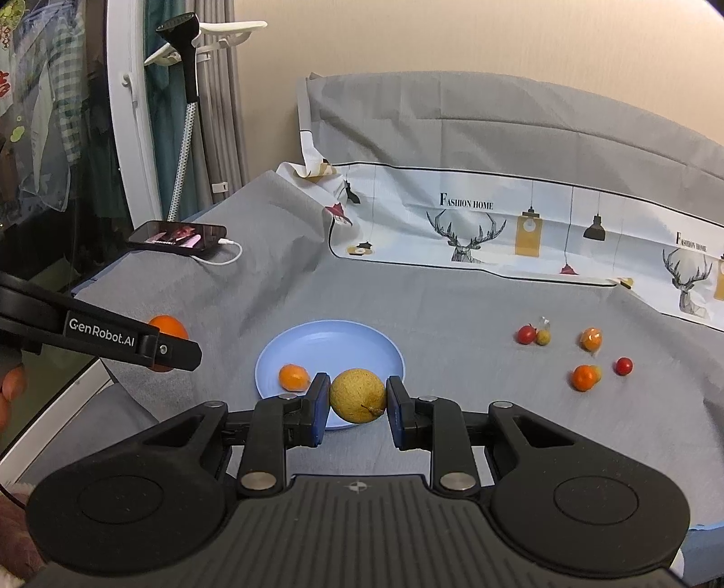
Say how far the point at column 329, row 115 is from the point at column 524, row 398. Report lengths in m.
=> 0.757 m
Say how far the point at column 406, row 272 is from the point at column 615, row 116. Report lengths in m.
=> 0.636 m
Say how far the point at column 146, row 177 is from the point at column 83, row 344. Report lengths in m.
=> 1.173 m
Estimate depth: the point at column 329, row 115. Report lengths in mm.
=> 757 mm
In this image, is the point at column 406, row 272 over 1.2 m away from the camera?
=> no
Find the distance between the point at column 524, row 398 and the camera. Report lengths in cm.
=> 41.4 cm
